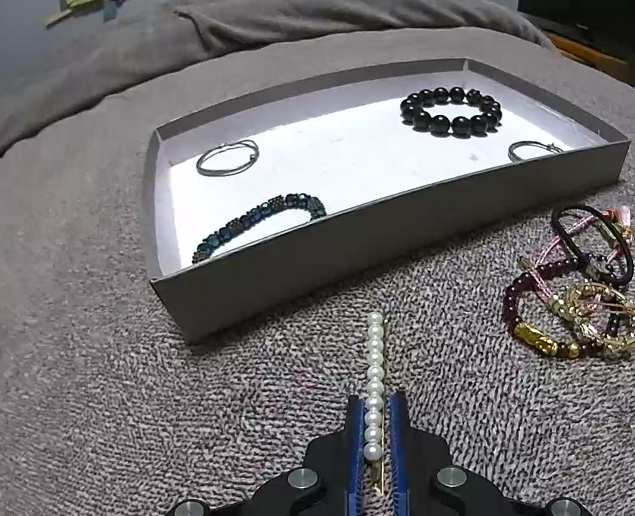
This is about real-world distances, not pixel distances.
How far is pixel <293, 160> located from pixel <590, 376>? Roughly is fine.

about 0.21m

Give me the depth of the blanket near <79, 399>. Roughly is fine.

about 0.13m

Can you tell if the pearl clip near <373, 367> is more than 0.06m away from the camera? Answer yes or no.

yes

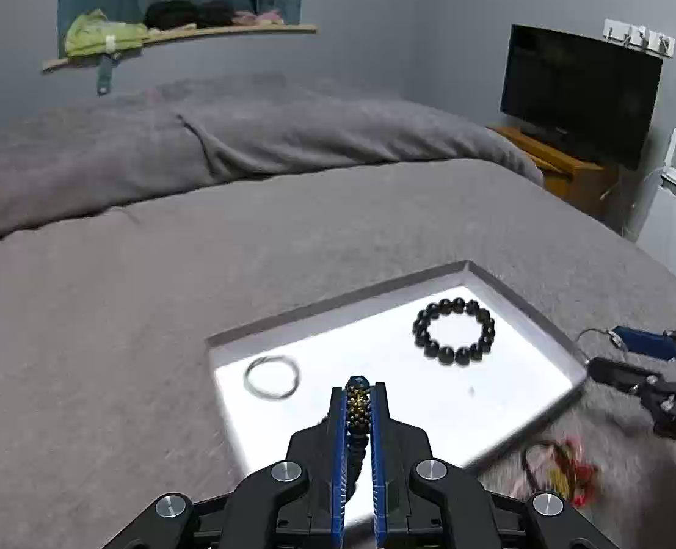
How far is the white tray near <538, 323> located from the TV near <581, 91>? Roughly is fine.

about 1.29m

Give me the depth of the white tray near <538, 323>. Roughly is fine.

about 0.33m

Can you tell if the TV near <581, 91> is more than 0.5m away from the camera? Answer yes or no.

yes

